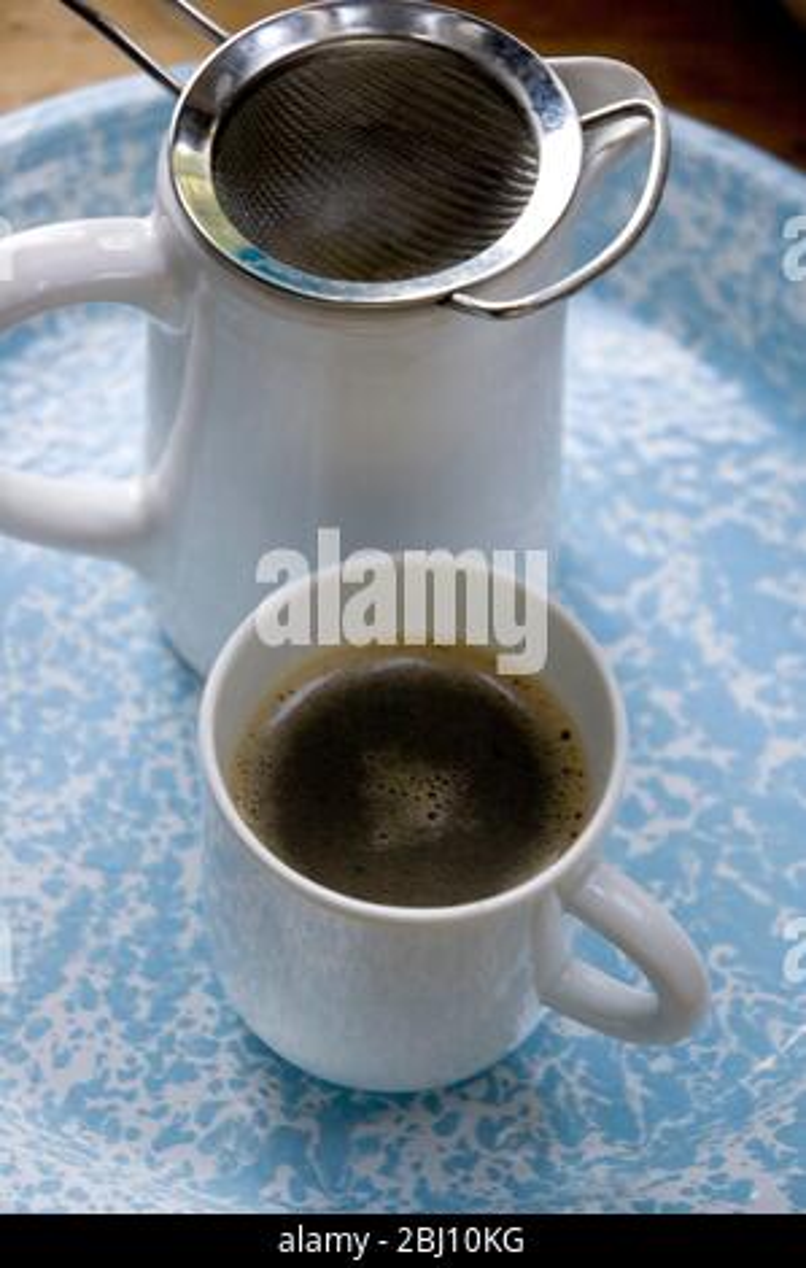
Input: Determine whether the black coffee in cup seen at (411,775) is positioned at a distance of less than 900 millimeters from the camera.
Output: Yes.
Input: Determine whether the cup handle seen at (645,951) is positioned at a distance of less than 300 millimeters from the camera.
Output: No.
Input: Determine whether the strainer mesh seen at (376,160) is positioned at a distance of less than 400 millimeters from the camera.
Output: No.
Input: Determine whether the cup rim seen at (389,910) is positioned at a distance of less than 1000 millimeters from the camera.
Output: Yes.
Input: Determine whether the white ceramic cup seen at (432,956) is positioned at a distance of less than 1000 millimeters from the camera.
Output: Yes.
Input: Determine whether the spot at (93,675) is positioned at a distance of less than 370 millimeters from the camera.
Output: No.
